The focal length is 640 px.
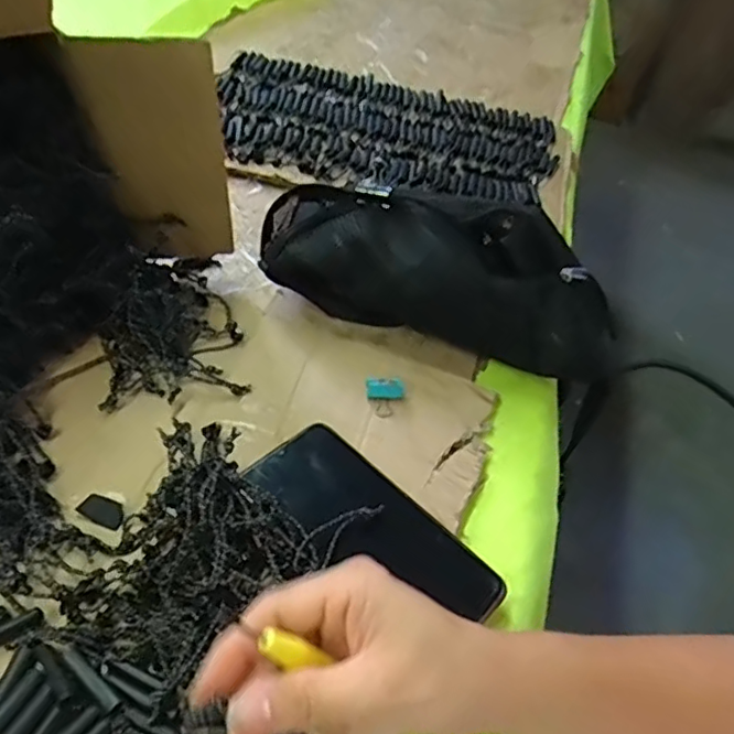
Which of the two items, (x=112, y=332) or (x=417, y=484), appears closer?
(x=417, y=484)

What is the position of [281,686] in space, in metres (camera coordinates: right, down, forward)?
(-0.031, 0.117, 0.234)

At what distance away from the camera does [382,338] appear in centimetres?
50.9

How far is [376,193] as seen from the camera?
0.469 meters

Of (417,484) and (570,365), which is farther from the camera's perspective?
(570,365)

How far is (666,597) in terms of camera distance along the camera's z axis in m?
1.328

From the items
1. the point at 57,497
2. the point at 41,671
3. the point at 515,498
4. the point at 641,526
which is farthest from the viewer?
the point at 641,526

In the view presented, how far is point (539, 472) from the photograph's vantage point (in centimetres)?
44.7

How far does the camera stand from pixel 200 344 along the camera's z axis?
0.475 m

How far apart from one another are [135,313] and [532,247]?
28.3 centimetres

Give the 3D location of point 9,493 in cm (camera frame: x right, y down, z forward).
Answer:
(-19.6, 7.0, 36.4)

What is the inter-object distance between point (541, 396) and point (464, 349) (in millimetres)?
70

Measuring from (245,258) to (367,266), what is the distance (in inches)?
5.48

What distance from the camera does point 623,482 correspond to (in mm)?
1371

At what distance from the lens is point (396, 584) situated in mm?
256

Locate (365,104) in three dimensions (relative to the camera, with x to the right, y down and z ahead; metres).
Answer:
(-0.001, -0.304, 0.762)

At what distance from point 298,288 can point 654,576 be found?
119.2 cm

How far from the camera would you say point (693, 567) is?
131.6cm

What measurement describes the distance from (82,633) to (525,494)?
27.5cm

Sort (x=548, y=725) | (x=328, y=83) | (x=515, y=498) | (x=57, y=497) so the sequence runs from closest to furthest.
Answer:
(x=548, y=725) < (x=57, y=497) < (x=515, y=498) < (x=328, y=83)

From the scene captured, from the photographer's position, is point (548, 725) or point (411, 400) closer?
point (548, 725)

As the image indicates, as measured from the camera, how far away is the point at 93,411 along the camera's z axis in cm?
42.4
